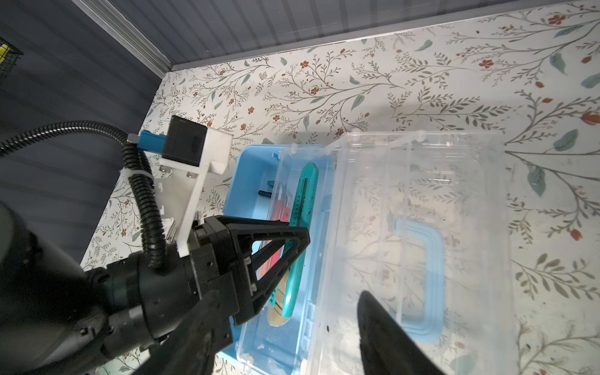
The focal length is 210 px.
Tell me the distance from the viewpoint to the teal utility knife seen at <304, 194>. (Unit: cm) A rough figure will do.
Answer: 23 centimeters
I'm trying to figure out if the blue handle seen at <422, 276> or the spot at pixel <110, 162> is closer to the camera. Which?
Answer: the blue handle seen at <422, 276>
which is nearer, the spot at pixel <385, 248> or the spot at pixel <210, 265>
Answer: the spot at pixel <210, 265>
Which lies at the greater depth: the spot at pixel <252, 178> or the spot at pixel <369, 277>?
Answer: the spot at pixel <252, 178>
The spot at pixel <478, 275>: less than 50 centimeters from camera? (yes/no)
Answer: yes
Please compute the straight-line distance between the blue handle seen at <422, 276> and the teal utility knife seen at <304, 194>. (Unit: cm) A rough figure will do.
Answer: 18 centimeters
